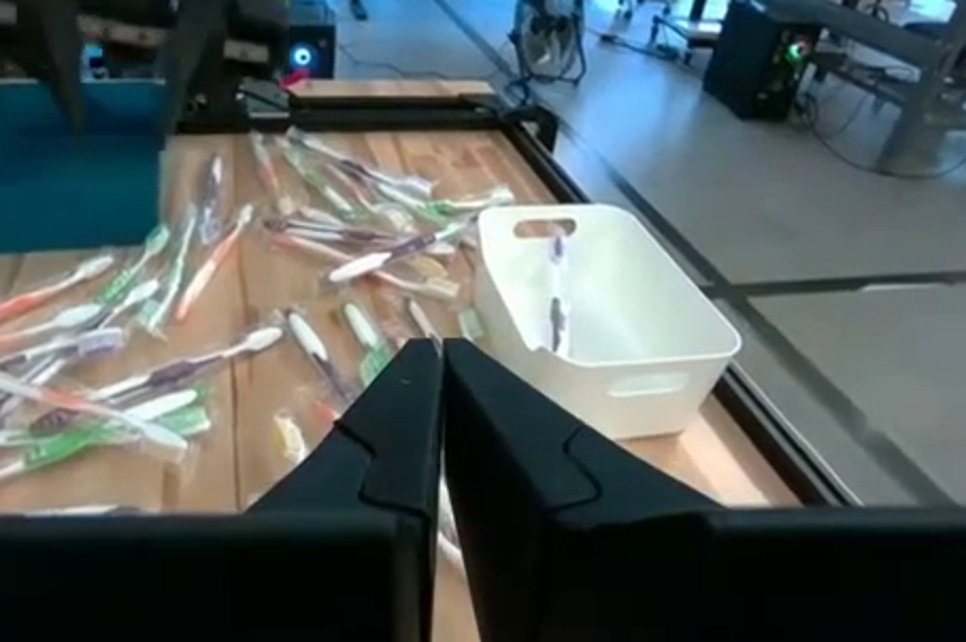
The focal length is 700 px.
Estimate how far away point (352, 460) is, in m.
0.067
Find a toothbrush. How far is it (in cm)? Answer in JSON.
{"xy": [228, 243], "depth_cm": 63.2}
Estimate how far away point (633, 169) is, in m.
2.777
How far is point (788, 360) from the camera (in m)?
1.854
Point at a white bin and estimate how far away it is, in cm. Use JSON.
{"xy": [639, 368], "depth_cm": 43.3}
